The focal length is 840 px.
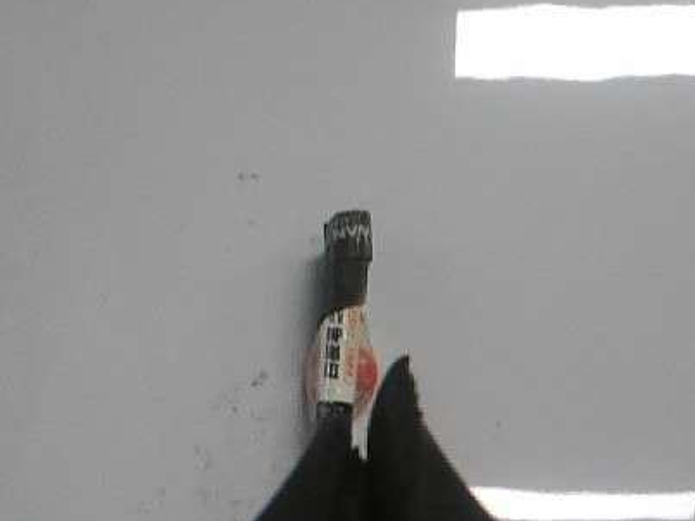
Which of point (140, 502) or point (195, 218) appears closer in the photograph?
point (140, 502)

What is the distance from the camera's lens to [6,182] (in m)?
0.39

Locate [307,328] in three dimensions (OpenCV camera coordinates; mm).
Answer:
(-17, 29, 365)

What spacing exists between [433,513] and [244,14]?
35.6 cm

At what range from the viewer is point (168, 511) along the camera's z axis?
0.34 m

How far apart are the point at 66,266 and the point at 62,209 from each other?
0.03 meters

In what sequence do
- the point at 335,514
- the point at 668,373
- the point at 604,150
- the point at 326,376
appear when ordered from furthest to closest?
1. the point at 604,150
2. the point at 668,373
3. the point at 326,376
4. the point at 335,514

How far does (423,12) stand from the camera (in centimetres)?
41.1

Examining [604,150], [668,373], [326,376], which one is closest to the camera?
[326,376]

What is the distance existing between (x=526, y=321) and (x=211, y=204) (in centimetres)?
14.9

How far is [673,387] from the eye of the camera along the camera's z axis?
1.165 ft

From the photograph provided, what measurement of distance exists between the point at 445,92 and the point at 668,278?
132mm

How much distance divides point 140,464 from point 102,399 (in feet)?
0.10

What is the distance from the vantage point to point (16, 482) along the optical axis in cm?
34.5

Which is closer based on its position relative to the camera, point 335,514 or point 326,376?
point 335,514

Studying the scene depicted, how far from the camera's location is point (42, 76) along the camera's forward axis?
0.40 metres

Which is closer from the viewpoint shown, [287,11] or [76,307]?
[76,307]

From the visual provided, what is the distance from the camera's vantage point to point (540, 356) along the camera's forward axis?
360 mm

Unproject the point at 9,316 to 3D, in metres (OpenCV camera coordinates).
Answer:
(-0.144, 0.024, 0.367)

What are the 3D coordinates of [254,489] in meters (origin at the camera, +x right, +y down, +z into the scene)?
(-0.038, 0.093, 0.343)

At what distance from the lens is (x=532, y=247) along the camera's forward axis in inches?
14.76

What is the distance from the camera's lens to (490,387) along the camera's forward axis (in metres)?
0.36

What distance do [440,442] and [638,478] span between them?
8.2cm
